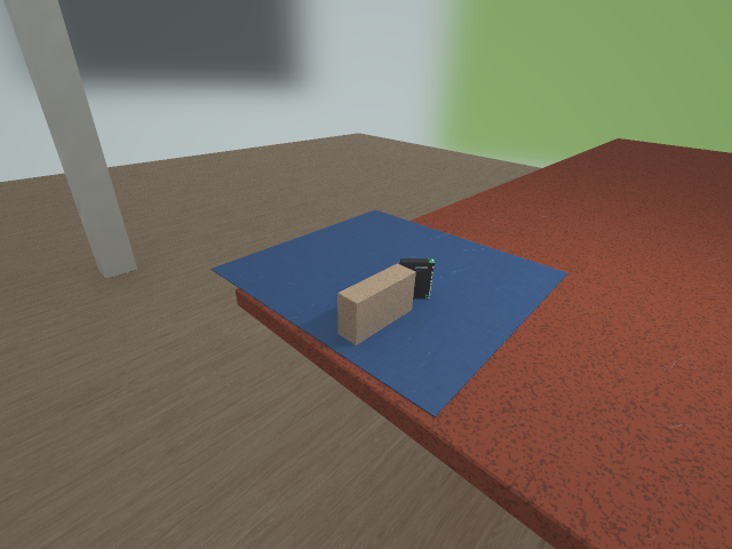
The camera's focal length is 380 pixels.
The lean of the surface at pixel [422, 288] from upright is 0°.
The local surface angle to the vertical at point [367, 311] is 0°.
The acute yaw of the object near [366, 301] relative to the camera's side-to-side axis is 46°.
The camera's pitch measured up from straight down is 61°.
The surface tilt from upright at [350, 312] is 0°.
